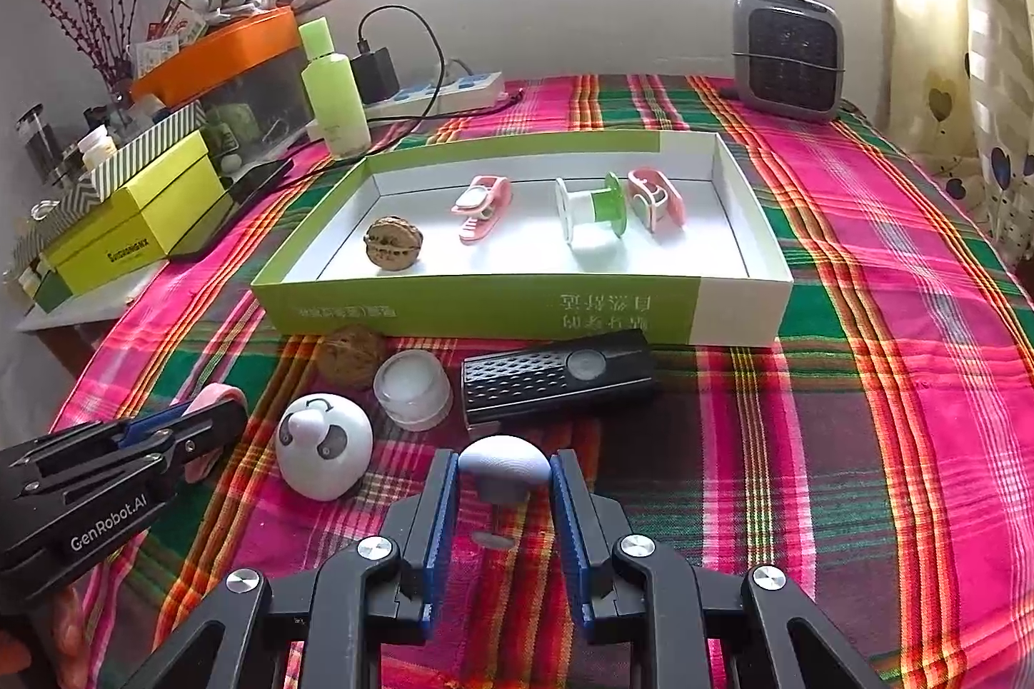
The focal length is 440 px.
Which one is deeper in the image, the green-white spool at (593, 210) or the green bottle at (332, 89)?
The green bottle.
Depth to the pink tape holder at (657, 196), please. Report lengths in inches. A rough figure will do.
9 inches.
Between the white jar at (414, 389) and the grey heater at (789, 53), which is nearer the lens?
The white jar.
In this image, which is closer: the small white mushroom-shaped knob at (503, 464) or the black grater-like box at (557, 378)?
The small white mushroom-shaped knob.
how wide the white jar at (414, 389) is (inches)? A rough figure will do.
1 inch.
What's the distance from my viewpoint to the green-and-white tray box at (525, 303) (inches)? A rough figure will do.
7 inches.
